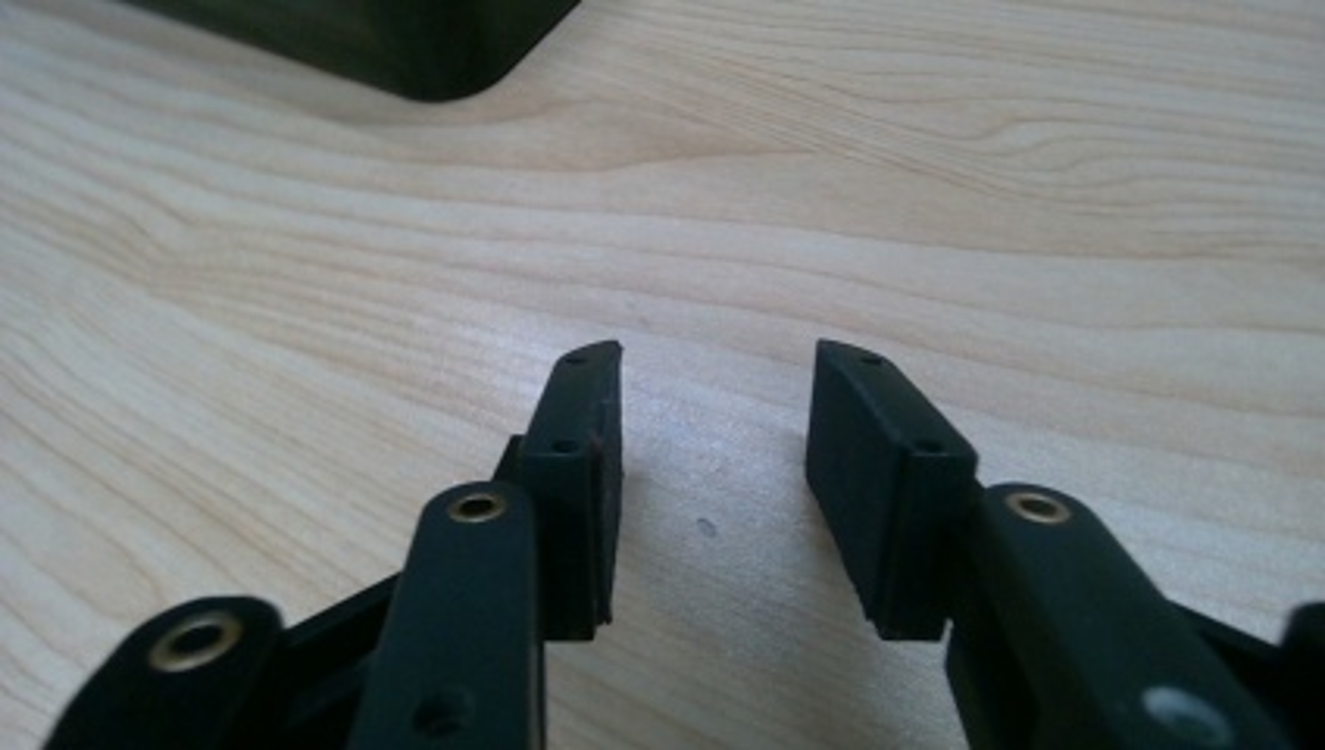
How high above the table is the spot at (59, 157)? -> about 0.0cm
